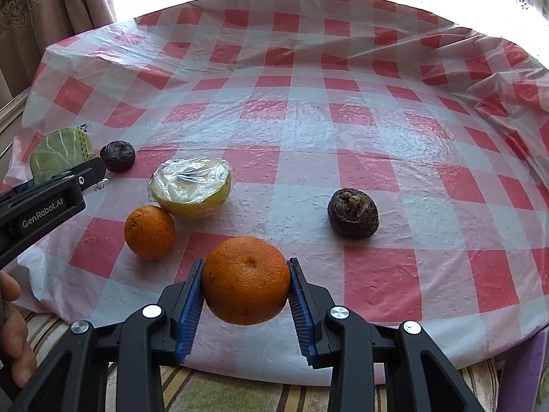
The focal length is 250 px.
the orange aperture needed (centimeters):
3.8
sensor-to-orange distance (centimeters):
9.4
